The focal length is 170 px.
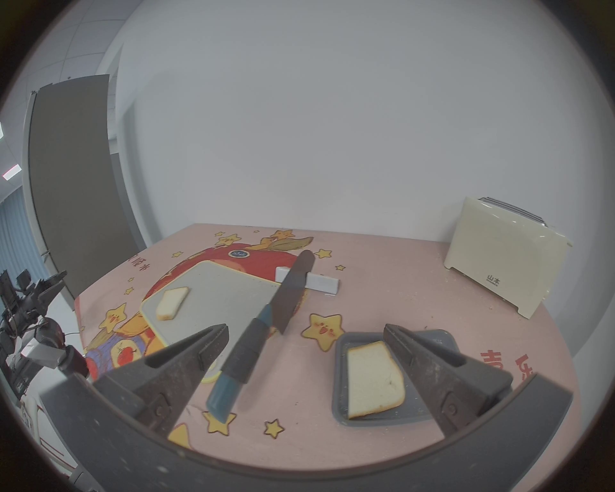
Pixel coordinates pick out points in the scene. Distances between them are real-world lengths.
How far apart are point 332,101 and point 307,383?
551 millimetres

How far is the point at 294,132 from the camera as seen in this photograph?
40.1 cm

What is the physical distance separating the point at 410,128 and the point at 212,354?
1.685ft

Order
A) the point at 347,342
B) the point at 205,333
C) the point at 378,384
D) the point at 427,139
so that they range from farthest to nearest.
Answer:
the point at 427,139, the point at 347,342, the point at 378,384, the point at 205,333

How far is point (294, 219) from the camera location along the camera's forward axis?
20.53 inches

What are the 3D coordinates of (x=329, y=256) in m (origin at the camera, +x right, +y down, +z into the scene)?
(0.052, 0.025, 0.378)

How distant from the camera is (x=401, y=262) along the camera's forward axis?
1.103 feet

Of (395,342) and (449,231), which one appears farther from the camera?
(449,231)

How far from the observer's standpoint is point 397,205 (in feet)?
1.324

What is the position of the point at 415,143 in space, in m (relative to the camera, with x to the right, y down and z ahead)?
(0.266, -0.249, 0.320)

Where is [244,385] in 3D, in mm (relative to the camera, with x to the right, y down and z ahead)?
(-70, 158, 147)

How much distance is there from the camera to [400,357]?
0.243 feet

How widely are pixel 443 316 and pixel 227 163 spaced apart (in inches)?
27.33

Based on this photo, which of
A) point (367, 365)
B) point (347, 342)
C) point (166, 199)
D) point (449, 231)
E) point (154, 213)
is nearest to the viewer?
point (367, 365)

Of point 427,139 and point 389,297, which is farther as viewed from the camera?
point 427,139

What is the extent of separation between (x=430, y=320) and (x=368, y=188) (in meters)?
0.338

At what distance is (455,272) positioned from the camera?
0.919 feet

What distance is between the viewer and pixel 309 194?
1.543 feet

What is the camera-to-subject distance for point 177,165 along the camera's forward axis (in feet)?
1.890

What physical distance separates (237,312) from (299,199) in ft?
1.168

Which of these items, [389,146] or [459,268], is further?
[389,146]

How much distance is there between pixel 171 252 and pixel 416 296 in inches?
26.18

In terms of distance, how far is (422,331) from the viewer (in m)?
0.178
